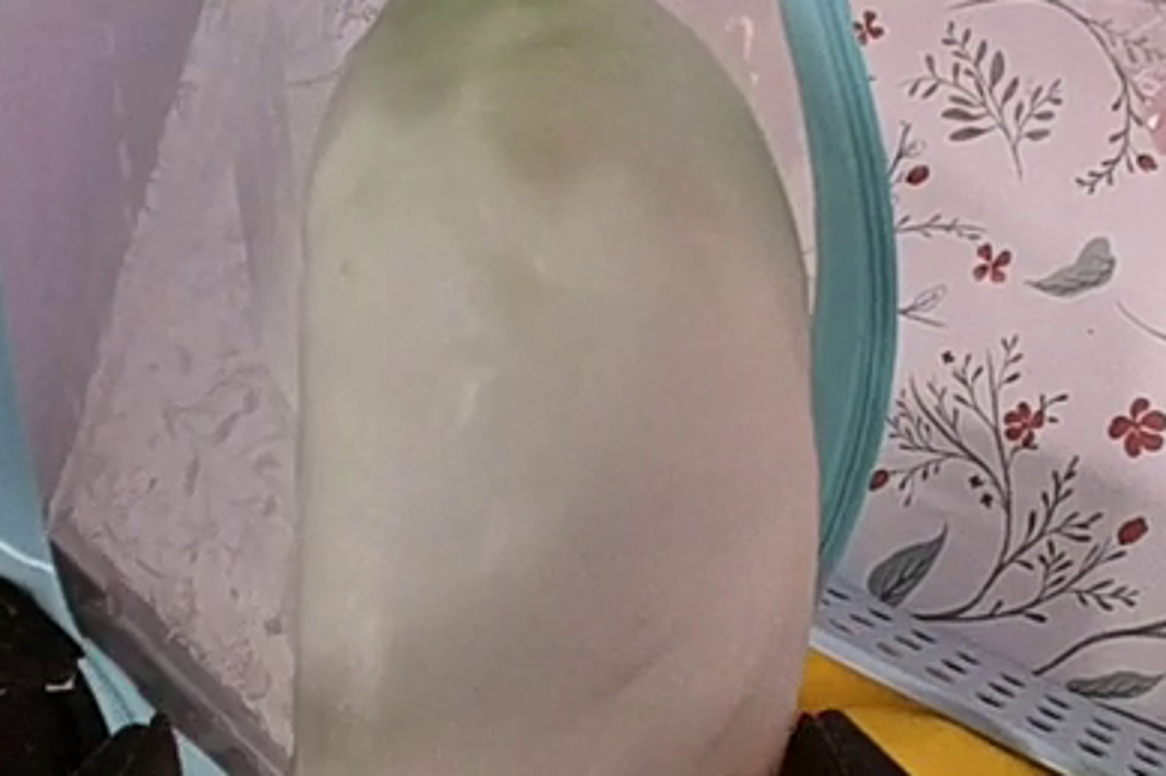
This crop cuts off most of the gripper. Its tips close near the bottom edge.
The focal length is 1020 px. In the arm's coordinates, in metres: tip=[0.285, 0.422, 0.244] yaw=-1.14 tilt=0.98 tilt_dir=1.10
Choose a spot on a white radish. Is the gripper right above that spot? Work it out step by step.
White radish: pixel (553, 627)
Going straight down, the gripper lands at: (479, 771)
Offset right in the image ≈ 0.016 m
Offset up in the image ≈ 0.017 m
Image right, in the arm's axes = (cos(yaw), sin(yaw)) = (cos(-1.14), sin(-1.14)) = (0.418, -0.909)
Image up, in the arm's axes = (-sin(yaw), cos(yaw)) = (0.909, 0.418)
Move = offset right * image right + offset up * image up = 0.016 * (0.418, -0.909) + 0.017 * (0.909, 0.418) = (0.022, -0.007) m
Target = tip + move = (0.285, 0.422) + (0.022, -0.007) = (0.307, 0.415) m
Distance to move = sqrt(0.022^2 + (-0.007)^2) = 0.023 m
Lined up (within 0.02 m)? 0.023 >= 0.02, so no
